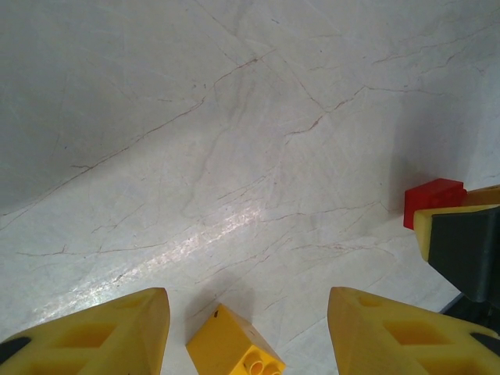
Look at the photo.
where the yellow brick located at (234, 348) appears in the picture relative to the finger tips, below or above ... below
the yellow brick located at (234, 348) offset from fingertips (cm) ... 0.6 left / 6.8 down / 3.5 forward
